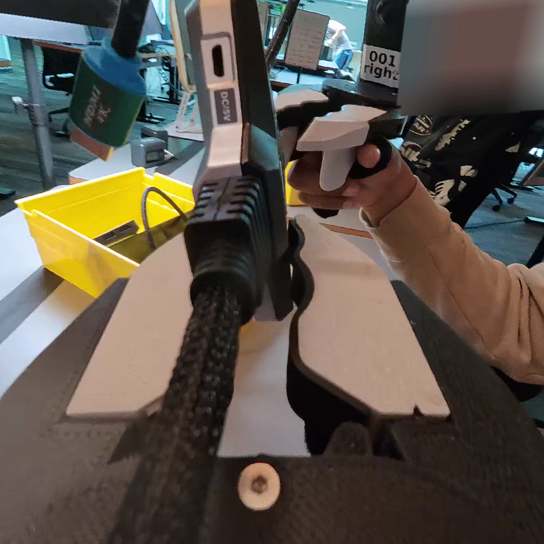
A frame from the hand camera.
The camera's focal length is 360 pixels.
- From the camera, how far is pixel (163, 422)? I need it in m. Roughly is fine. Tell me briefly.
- Seen from the camera, pixel (163, 422) lies at a depth of 0.06 m.
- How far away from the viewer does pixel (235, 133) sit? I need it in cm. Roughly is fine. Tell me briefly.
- The z-distance from the camera to pixel (235, 133) is 8 cm.
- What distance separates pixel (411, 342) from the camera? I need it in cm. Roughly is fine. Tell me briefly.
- Pixel (411, 342) sits 8 cm from the camera.
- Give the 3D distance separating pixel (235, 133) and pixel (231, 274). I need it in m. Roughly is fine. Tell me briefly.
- The distance from pixel (235, 133) to pixel (231, 274) is 0.04 m.
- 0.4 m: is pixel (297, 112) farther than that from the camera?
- No.
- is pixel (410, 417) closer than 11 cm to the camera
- Yes.
